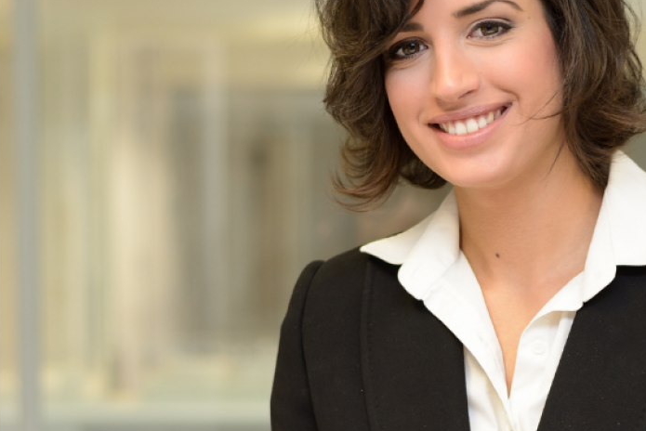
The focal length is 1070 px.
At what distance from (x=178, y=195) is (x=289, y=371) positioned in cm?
126

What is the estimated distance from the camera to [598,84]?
4.42 ft

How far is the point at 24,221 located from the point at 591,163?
1.62 m

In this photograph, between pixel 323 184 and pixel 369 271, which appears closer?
pixel 369 271

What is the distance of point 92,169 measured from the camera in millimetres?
2691

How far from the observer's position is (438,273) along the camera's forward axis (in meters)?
1.46

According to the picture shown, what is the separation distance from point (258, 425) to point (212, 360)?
21 centimetres

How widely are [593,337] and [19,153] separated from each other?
1733mm

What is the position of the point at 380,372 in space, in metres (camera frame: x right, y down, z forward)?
(0.08, 0.21, 1.44)

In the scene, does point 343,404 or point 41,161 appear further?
point 41,161

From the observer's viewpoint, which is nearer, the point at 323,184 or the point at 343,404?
the point at 343,404

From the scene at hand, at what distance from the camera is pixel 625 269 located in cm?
134

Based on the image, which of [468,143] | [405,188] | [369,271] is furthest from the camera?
[405,188]

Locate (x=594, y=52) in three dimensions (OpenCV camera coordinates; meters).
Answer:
(0.34, -0.21, 1.34)

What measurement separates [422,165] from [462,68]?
321 millimetres

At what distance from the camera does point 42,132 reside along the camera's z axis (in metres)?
2.66

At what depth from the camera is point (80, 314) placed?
2.69 meters

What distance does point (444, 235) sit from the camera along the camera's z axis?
1.51 m

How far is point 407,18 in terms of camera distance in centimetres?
134

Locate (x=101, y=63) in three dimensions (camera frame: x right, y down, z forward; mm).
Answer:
(-553, -381, 2712)

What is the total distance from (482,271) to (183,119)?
143cm

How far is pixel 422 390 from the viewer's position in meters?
1.39

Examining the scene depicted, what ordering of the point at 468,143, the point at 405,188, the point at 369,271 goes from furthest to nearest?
the point at 405,188 > the point at 369,271 > the point at 468,143
